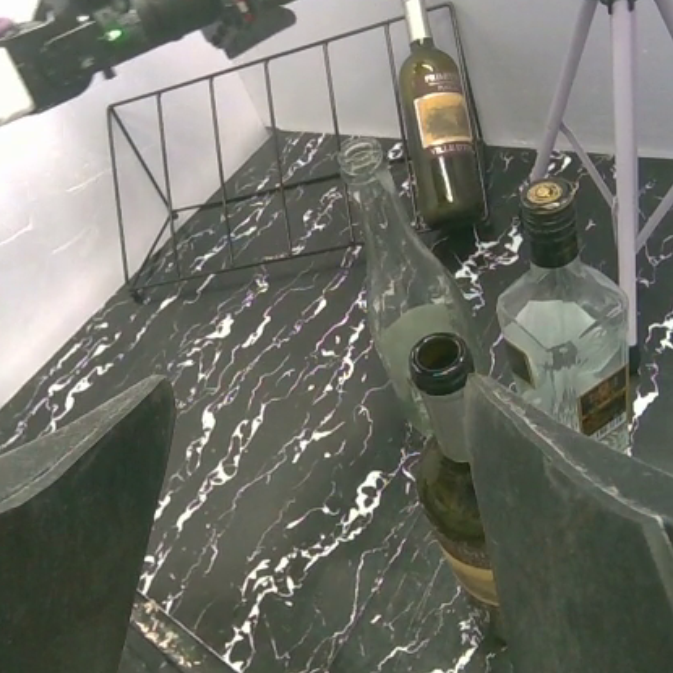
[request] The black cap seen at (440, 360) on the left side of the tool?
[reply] no
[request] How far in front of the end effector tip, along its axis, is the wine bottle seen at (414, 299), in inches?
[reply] 9.0 inches
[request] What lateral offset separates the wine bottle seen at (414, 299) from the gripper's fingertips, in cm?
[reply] right by 6.8 centimetres
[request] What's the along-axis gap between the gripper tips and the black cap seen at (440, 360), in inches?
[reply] 3.4 inches
